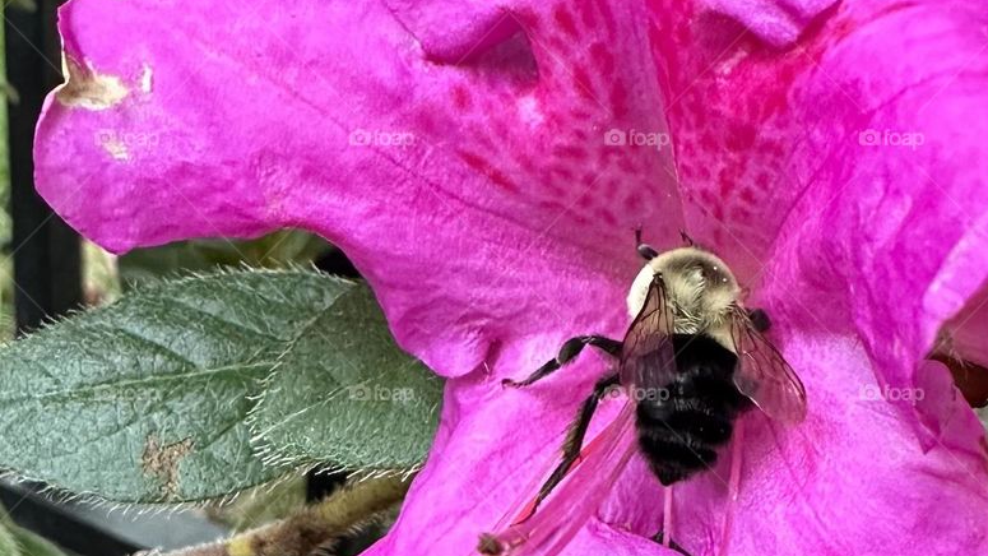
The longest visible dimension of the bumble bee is 0.02 meters.
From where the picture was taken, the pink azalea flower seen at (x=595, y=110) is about 0.17 meters away.
